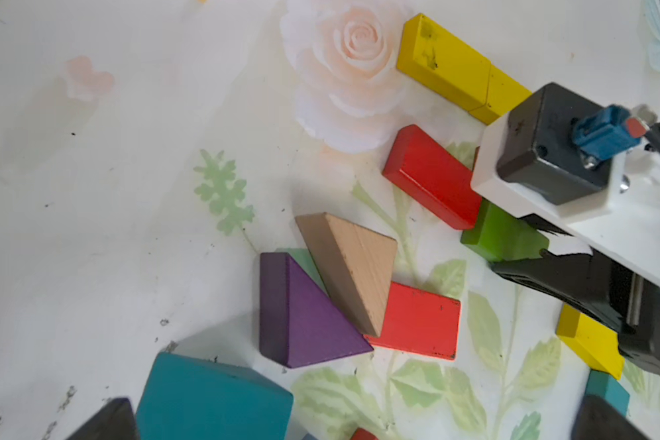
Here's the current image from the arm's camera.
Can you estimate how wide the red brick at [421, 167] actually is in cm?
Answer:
3.2
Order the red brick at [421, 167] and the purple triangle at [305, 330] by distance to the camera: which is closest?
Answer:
purple triangle
